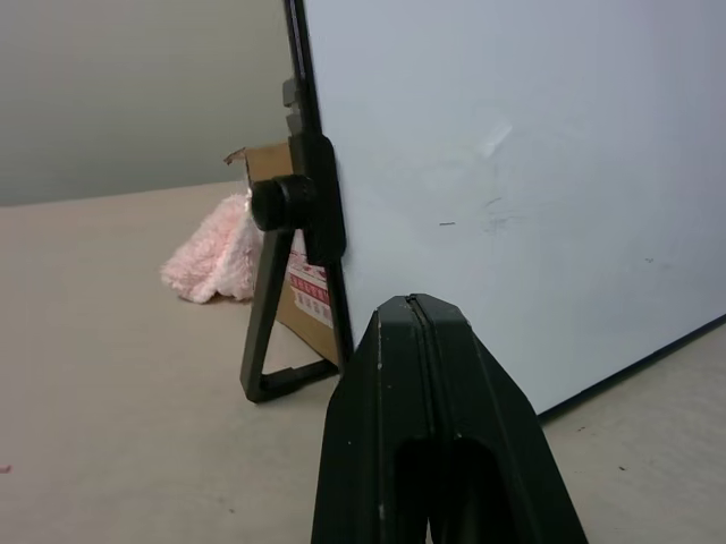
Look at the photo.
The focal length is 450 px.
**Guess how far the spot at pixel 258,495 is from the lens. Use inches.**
6.3

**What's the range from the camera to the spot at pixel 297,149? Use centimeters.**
12.1

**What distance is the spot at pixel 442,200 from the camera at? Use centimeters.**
14.3

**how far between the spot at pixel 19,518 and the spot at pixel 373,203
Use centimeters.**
16.5

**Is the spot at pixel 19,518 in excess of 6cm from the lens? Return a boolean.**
true

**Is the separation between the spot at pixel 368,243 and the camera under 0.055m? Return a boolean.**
false

